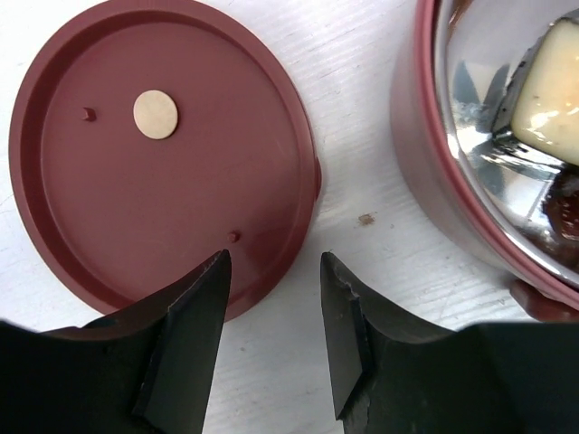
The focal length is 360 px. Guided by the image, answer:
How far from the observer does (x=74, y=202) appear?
17.3cm

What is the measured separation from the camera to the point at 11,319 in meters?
0.19

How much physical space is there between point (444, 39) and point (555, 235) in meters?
0.10

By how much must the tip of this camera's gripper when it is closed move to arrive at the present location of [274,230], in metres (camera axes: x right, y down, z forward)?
(0.000, -0.013, 0.007)

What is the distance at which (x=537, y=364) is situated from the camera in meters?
0.03

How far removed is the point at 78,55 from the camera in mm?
159

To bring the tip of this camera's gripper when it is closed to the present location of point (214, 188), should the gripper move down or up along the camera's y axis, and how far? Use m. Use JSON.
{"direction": "up", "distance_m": 0.032}

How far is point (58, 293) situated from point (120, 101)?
10.6cm

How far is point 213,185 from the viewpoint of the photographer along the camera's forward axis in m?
0.16

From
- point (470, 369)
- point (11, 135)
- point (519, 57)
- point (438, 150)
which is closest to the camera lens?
point (470, 369)

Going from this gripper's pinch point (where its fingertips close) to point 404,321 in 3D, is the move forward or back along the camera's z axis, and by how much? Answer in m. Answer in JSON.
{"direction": "back", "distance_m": 0.070}

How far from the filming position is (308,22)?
0.15 meters

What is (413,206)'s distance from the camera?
0.15 metres

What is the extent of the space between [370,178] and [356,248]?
1.22 inches

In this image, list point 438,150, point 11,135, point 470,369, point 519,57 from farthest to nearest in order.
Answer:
point 11,135 → point 519,57 → point 438,150 → point 470,369

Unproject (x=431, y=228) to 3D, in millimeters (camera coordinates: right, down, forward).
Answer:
(60, 3, 150)

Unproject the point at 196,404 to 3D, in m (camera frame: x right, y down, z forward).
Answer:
(-0.026, 0.051, 0.099)

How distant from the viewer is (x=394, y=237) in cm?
15.3

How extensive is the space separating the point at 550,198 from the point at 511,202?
0.01m

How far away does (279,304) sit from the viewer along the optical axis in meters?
0.16

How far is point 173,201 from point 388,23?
0.12 m

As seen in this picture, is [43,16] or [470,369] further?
[43,16]

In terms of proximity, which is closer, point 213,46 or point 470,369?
point 470,369

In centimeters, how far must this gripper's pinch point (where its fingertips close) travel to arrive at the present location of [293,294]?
2.2

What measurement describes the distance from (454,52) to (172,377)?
15.4cm

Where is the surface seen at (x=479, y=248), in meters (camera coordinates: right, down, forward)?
(0.075, 0.010, 0.140)

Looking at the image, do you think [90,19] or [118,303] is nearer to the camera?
[90,19]
